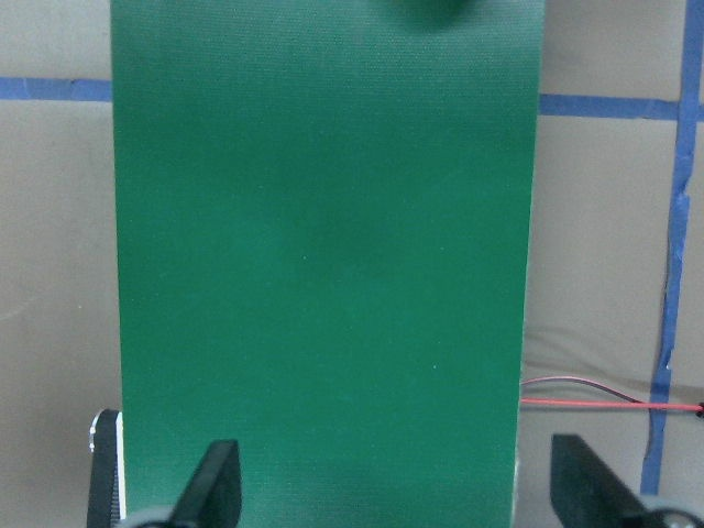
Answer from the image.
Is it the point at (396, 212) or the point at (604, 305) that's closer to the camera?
the point at (396, 212)

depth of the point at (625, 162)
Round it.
about 25 cm

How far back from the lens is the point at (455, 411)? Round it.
about 19 cm

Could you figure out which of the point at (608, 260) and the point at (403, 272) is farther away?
the point at (608, 260)

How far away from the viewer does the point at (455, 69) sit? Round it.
about 18 cm

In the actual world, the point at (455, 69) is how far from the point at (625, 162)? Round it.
about 13 cm

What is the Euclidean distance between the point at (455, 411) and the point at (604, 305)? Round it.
about 12 cm

